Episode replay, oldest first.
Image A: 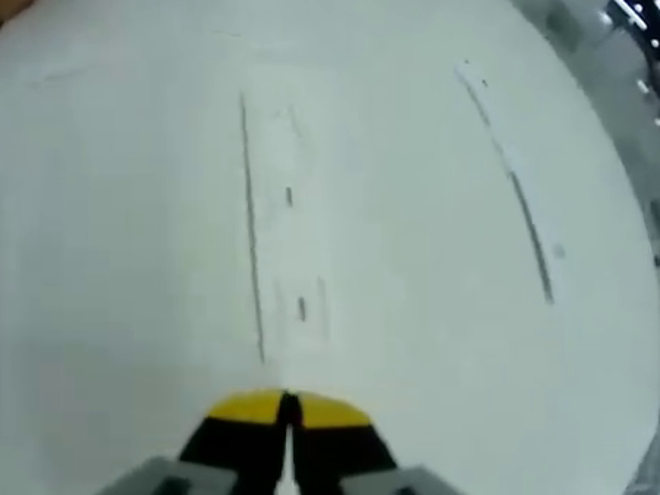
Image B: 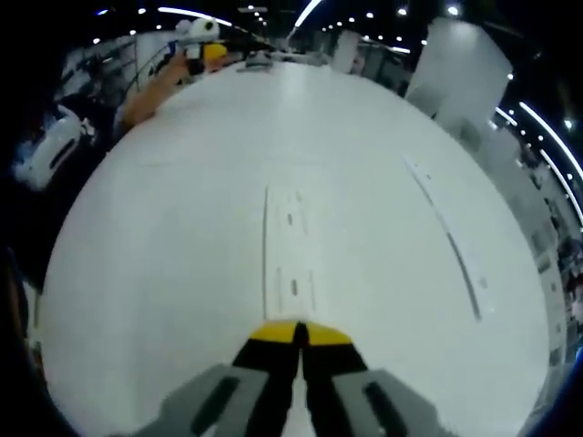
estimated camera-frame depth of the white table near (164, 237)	6 in.
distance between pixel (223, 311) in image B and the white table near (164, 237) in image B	3 in.
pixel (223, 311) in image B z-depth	5 in.
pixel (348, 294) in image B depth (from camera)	5 in.
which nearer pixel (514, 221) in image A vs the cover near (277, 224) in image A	The cover near (277, 224) in image A.
